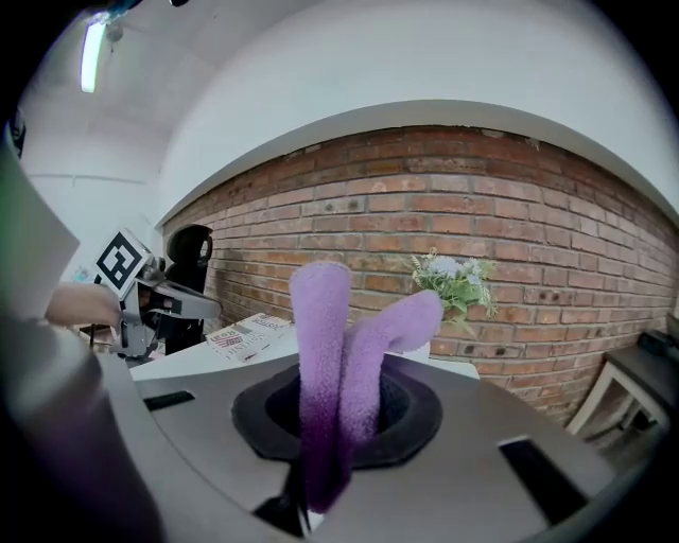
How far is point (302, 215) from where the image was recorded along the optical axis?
55.9 cm

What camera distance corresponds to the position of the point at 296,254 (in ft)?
1.909

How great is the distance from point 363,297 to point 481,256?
1.182 ft

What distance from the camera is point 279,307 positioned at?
0.641 meters

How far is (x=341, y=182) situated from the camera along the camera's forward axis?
48.9 centimetres

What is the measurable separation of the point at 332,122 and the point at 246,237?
0.608 meters

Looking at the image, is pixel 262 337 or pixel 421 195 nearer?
pixel 421 195

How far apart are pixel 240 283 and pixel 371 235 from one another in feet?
2.286

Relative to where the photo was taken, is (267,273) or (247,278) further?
(247,278)

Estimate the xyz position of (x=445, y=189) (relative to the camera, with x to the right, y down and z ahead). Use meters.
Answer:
(0.287, -0.225, 0.371)

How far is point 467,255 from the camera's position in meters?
0.365

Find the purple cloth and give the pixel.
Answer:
[337,360]

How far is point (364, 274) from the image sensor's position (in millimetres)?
486

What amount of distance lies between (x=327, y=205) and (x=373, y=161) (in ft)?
0.676

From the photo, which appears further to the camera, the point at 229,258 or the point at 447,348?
the point at 229,258

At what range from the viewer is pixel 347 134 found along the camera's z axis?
1.358ft

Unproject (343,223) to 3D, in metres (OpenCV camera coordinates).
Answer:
(0.006, -0.151, 0.499)

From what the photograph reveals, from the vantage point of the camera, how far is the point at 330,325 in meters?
0.077
